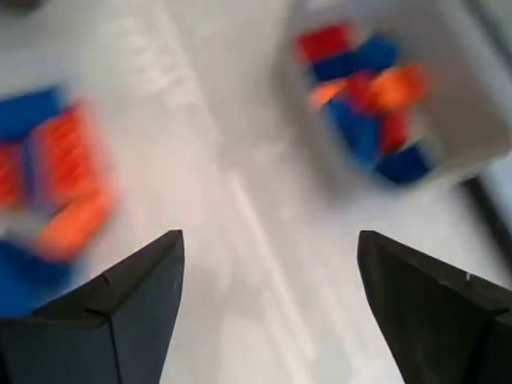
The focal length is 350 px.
Query: Should a hand pushing the small blue block at (404, 166) toward the gripper rest on its right side, camera's view?
Result: yes
Query: Sharing only one half of the picture, right or left, which half would mostly leave out the orange block at (398, 90)?
Result: left
Query: If I add a logo on one half, which half makes it overlap the small blue block at (404, 166), right or left?
Result: right
Query: Reading the photo row by row from the bottom, which of the small blue block at (404, 166) or the red block at (326, 42) would you reach first?
Result: the small blue block
Query: Swinging the camera left or right: which one points it more away from the orange block at (398, 90)?
Result: left
